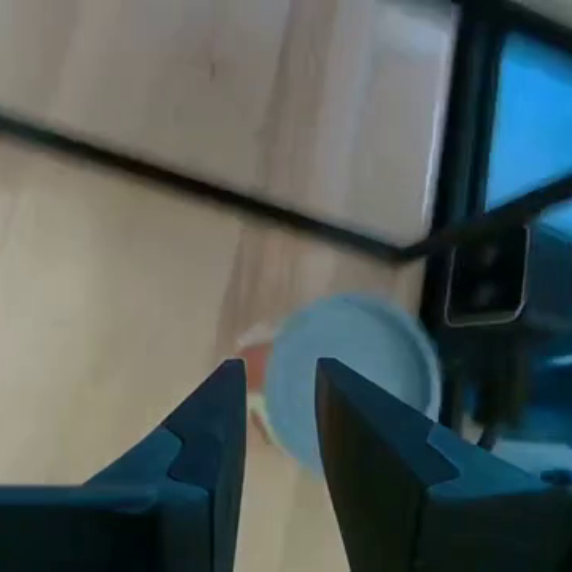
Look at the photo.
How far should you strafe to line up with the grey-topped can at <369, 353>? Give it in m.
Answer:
right: 0.039
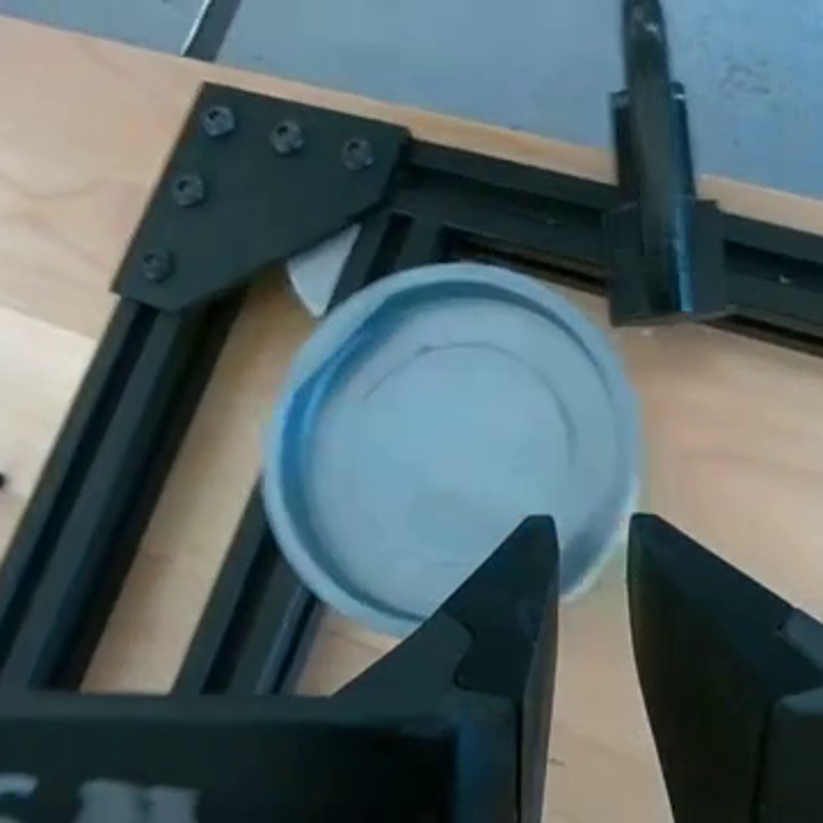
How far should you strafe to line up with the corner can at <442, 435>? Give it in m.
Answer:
left: 0.023
